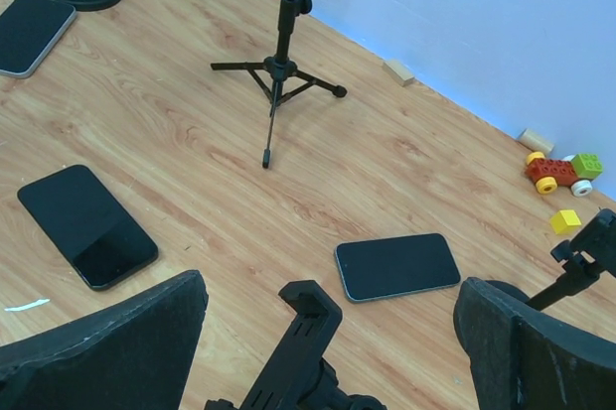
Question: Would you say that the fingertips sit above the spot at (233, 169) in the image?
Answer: no

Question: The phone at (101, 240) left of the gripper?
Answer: yes

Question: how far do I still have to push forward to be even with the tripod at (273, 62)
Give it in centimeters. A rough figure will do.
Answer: 41

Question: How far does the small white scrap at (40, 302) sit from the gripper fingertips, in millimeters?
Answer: 363

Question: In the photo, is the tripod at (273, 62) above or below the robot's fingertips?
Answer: above

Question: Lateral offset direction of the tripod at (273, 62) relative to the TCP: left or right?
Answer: left

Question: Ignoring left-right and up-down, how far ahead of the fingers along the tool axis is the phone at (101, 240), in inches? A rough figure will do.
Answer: 7

